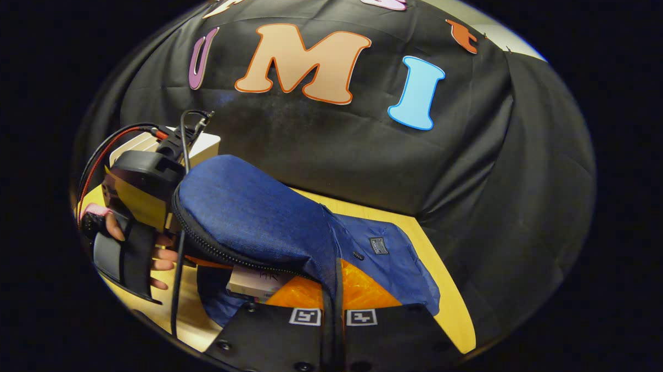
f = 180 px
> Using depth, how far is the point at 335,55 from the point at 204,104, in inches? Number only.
19.4
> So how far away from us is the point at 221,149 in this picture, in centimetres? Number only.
53.9
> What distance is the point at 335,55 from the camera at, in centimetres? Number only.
36.4
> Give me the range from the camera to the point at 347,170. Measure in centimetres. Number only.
56.4
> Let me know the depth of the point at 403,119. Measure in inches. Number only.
19.0
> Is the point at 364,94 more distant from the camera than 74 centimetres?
Nope
